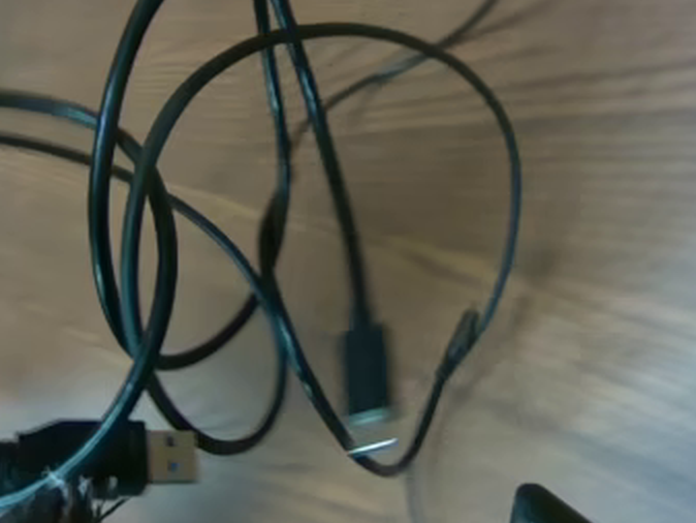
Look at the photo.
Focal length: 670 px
Looking at this photo, is the point at (7, 17) or the point at (191, 145) farther from where the picture was taken?
the point at (7, 17)
Let me know the depth of the point at (533, 325).
approx. 36.0 cm
From where this photo was taken, how far away is the point at (263, 240)?
approx. 49.7 cm
The point at (622, 441) is how far from the camera?
approx. 32.7 cm
